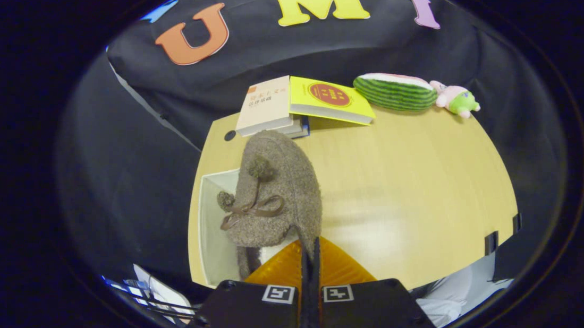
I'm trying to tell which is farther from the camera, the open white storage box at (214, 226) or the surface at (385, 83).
The surface at (385, 83).
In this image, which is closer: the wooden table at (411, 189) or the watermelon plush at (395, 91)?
The wooden table.
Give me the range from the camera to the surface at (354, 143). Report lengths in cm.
Roughly 49.4 cm.
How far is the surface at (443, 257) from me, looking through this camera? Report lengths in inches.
Roughly 9.2 in.
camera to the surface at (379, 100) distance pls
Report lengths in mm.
Roughly 499 mm.
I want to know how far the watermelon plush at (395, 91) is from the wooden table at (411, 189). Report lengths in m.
Roughly 0.347 m.
